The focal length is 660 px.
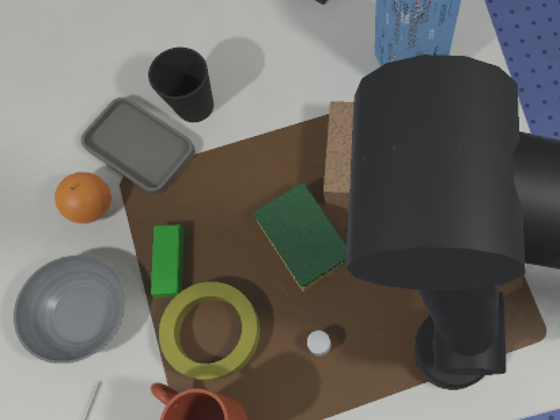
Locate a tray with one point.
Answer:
(137,146)

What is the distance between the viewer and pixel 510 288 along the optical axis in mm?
754

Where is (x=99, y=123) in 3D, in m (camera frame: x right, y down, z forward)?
(-0.224, -0.110, 0.881)

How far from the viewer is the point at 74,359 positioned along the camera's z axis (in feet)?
2.487

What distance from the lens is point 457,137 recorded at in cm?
22.5

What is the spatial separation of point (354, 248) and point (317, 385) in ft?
1.783

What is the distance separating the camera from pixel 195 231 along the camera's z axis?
32.50 inches

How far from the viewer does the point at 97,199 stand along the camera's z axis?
0.806m

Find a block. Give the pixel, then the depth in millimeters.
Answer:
(167, 261), 795 millimeters

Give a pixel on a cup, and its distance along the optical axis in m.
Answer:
(182,79), 0.867 m

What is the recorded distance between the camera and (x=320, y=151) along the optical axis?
0.841 m

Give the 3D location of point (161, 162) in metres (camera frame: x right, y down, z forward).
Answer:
(-0.145, -0.059, 0.858)

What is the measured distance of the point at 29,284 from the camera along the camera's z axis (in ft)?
2.605

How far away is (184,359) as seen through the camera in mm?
752
